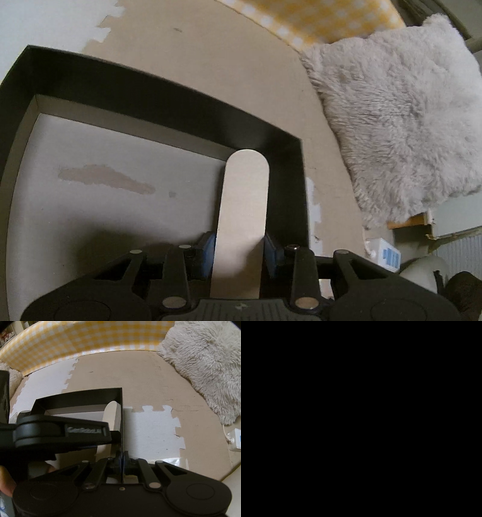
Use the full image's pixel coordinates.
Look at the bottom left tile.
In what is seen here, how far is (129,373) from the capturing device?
305mm

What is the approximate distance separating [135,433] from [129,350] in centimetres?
34.9

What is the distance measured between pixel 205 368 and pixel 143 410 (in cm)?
19.4

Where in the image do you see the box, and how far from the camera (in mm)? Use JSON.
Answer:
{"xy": [78, 401], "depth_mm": 215}

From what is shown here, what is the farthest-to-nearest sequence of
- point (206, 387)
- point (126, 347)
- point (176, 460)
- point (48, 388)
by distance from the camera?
1. point (126, 347)
2. point (48, 388)
3. point (206, 387)
4. point (176, 460)

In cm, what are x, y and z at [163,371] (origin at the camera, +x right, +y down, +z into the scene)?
(12.5, -17.0, 30.6)

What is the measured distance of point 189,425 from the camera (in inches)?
8.81

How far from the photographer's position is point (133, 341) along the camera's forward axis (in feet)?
1.122

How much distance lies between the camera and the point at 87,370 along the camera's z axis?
326 mm

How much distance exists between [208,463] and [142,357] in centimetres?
38.6

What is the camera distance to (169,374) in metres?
0.299

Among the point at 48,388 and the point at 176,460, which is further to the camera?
the point at 48,388

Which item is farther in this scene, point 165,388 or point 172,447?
point 165,388

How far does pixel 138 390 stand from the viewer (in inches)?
10.73

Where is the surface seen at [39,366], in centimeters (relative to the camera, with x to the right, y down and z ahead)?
(-41.2, -29.2, 38.0)

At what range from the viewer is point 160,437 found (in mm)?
216

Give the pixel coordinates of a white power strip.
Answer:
(236, 440)

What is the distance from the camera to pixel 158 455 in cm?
20.1

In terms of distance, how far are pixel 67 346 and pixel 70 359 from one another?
0.220 ft
